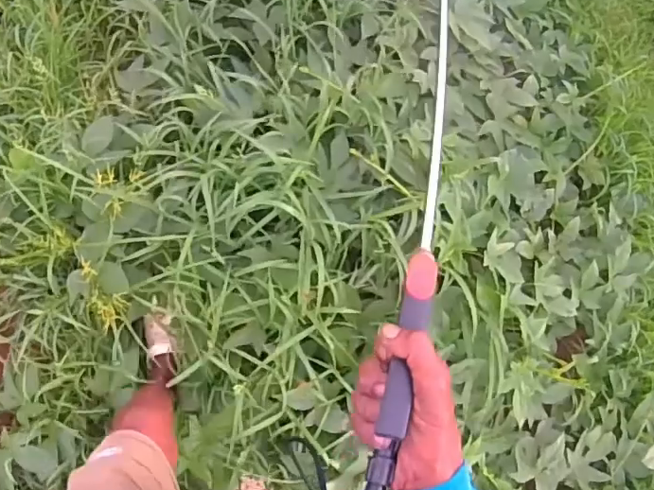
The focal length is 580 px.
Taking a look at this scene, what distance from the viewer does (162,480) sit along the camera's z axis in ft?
2.284

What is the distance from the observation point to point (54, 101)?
1.052m

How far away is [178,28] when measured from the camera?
3.600 feet

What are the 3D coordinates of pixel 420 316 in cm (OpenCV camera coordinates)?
(6.8, 4.8, 41.0)

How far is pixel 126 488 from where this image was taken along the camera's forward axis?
2.045ft

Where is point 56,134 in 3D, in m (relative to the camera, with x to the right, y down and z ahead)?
(-0.461, -0.215, 0.942)

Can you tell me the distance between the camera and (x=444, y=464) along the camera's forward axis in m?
0.384

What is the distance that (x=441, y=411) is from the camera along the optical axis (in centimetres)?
38.3

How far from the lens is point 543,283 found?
1.136m

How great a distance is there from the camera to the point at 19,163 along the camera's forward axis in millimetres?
1037

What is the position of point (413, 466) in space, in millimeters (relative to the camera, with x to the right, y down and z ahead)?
(67, 153, 393)

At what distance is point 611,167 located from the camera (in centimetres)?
120.0
